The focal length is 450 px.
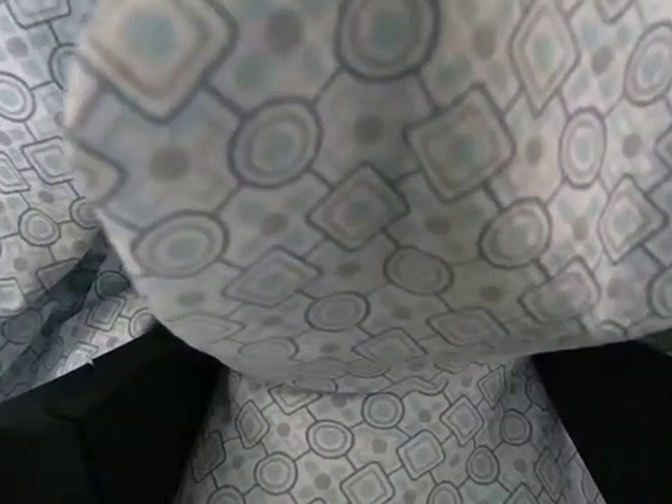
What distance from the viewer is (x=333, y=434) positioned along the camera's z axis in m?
0.09

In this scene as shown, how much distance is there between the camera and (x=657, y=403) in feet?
0.23

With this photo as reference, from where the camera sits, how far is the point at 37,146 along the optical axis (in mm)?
82

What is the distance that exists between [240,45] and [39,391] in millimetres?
57

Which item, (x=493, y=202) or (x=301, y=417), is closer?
(x=493, y=202)

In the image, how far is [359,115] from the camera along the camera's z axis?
47 mm

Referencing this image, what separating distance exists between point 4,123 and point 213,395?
6.5 cm

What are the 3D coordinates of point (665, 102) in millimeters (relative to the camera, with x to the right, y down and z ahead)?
(40, -18, 55)

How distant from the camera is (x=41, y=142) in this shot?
0.268 feet

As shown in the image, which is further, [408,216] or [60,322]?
[60,322]

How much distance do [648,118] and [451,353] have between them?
0.04 m

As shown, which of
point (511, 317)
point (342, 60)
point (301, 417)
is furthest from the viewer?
point (301, 417)

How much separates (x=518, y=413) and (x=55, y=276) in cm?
10.2

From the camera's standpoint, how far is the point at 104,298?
9.9 centimetres

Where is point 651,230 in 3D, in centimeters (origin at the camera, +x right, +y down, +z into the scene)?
(4.1, -0.3, 5.9)

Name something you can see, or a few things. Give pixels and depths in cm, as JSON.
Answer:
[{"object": "pale patterned cloth", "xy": [346, 182], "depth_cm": 5.1}]

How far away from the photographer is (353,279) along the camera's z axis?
6.0cm

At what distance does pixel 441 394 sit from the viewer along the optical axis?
0.09m
